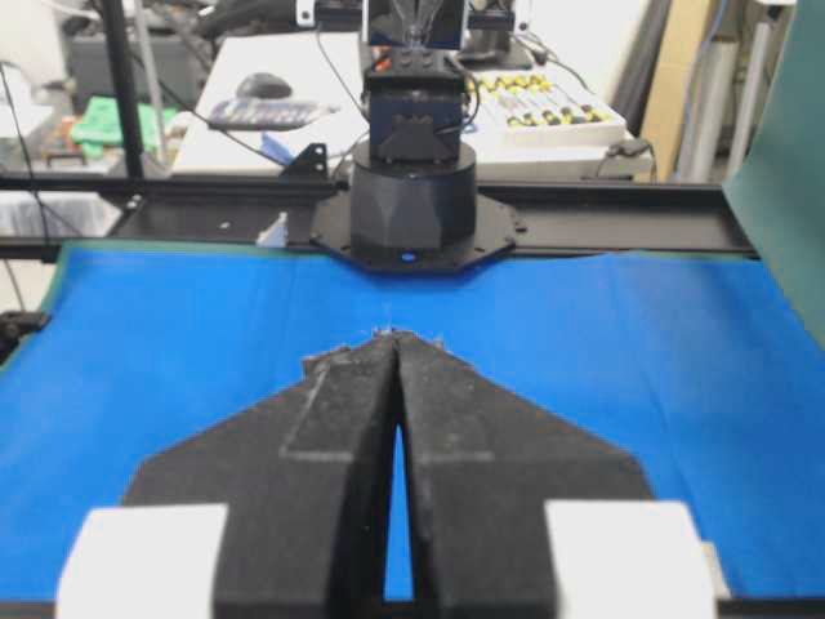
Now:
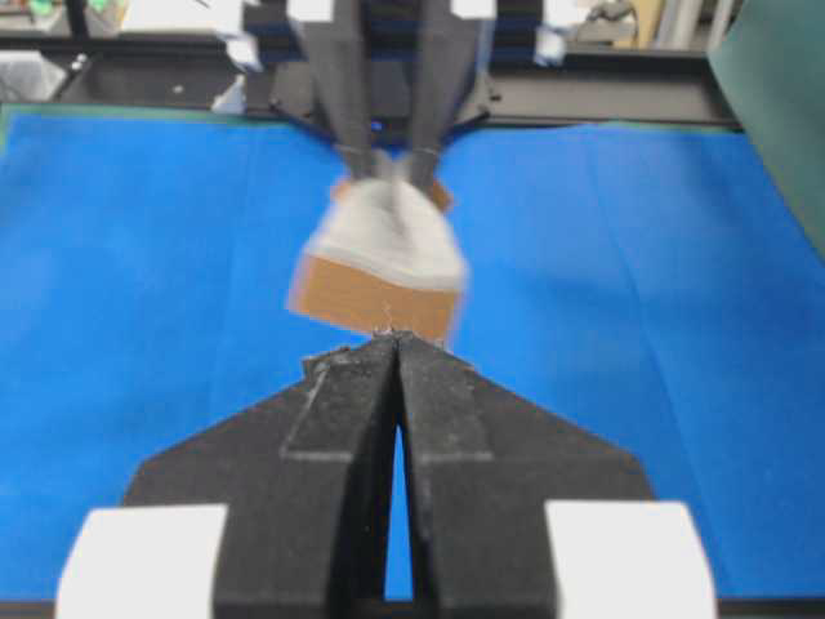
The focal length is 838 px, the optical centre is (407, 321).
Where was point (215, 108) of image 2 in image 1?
[259, 242]
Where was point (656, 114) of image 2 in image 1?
[675, 243]
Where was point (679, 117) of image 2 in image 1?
[698, 246]
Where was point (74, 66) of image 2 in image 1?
[129, 205]
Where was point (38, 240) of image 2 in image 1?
[91, 363]
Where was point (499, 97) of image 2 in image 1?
[525, 229]
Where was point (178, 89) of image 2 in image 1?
[224, 226]
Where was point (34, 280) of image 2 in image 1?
[86, 400]
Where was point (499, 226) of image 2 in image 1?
[526, 349]
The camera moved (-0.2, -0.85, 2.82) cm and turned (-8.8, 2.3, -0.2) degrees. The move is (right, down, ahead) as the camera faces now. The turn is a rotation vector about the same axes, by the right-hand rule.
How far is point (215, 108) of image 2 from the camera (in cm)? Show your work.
In image 1: (259, 242)
Lens distortion: small
With the camera's turn undone = (259, 242) rotated by (8.8, -2.3, 0.2) degrees = (220, 107)
Parallax in x = 220 - 215 = 5 px, too small to triangulate
Estimated depth ≈ 77.7 cm
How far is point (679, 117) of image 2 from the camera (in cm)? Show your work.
In image 1: (698, 246)
Lens distortion: small
With the camera's turn undone = (698, 246) rotated by (8.8, -2.3, 0.2) degrees = (668, 116)
Parallax in x = 668 - 679 = -11 px
Pixels from centre = 668 - 407 = 261 px
Depth = (focal length * move right - pixels from centre * move ahead) / parallax = (838 * (-0.2) - 261 * 2.82) / (-11) = (-167.6 - 736.02) / (-11) = -903.62 / (-11) = 82.1 cm
